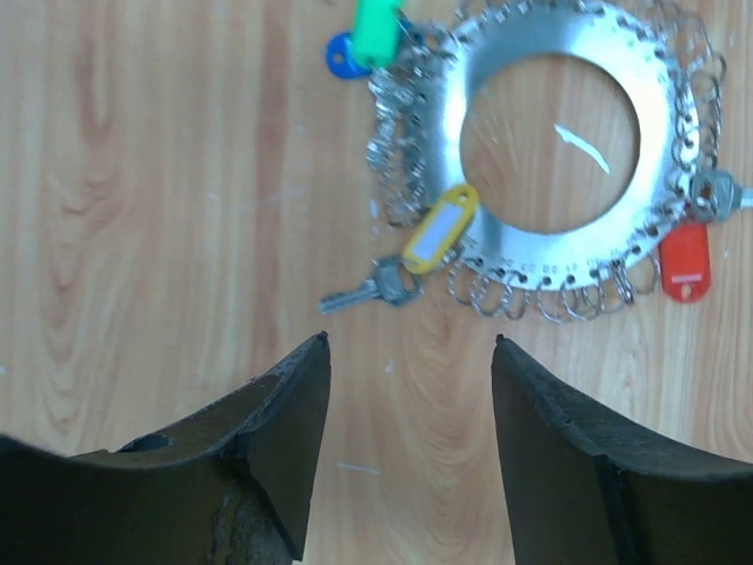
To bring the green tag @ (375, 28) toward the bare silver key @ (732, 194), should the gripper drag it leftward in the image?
No.
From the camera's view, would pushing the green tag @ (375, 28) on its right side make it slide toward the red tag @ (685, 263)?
No.
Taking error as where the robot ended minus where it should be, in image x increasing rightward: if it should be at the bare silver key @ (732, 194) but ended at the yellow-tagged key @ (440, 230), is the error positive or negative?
Negative.
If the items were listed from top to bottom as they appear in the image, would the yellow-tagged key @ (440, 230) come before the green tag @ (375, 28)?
No.
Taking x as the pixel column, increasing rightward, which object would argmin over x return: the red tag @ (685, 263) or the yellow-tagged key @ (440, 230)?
The yellow-tagged key.
